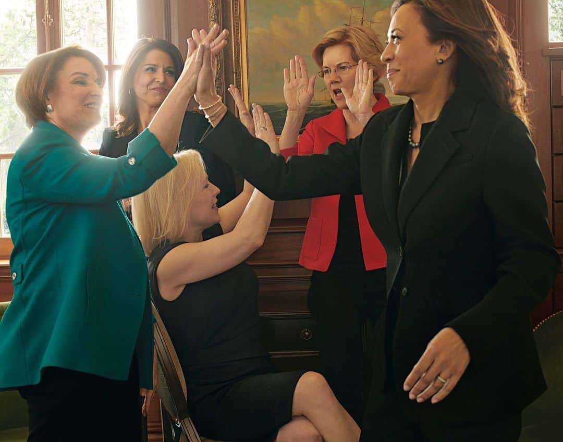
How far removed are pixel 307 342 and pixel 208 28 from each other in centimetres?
166

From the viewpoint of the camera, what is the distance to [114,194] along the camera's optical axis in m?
1.52

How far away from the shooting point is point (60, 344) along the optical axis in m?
1.44

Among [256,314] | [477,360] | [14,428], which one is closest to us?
[477,360]

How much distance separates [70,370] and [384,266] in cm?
113

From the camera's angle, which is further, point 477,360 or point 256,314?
point 256,314

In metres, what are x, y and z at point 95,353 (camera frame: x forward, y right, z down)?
(1.49, -0.47, 0.33)

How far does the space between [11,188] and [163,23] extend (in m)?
1.82

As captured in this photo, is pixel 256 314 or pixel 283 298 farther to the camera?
pixel 283 298

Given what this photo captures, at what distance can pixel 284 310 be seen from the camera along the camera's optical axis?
258 cm

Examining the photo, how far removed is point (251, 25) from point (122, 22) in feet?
2.94

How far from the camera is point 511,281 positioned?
1.10 meters

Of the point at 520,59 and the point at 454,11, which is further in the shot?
the point at 520,59

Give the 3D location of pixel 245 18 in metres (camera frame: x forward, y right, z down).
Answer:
(2.99, -0.18, -1.03)

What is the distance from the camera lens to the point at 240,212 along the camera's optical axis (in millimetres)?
2225

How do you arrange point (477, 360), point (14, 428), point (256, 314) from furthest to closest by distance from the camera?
point (14, 428) → point (256, 314) → point (477, 360)

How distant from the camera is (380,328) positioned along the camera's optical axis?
1307 mm

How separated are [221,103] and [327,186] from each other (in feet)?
1.07

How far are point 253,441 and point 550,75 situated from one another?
96.0 inches

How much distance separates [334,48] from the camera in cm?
251

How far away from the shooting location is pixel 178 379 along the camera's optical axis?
1605mm

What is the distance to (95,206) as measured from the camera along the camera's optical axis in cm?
157

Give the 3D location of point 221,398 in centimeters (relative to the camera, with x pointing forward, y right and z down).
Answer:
(171, -17, 51)
